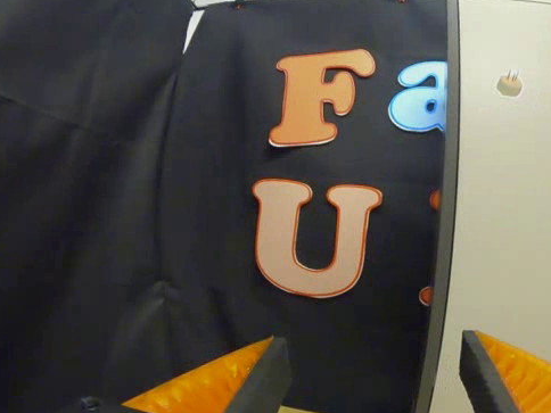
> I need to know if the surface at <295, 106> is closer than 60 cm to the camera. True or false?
False.
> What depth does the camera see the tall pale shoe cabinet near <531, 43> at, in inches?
13.9
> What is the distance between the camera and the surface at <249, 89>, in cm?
100.2
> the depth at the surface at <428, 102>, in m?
0.826
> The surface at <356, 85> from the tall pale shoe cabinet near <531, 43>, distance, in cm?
58.2
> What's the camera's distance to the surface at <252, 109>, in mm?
991
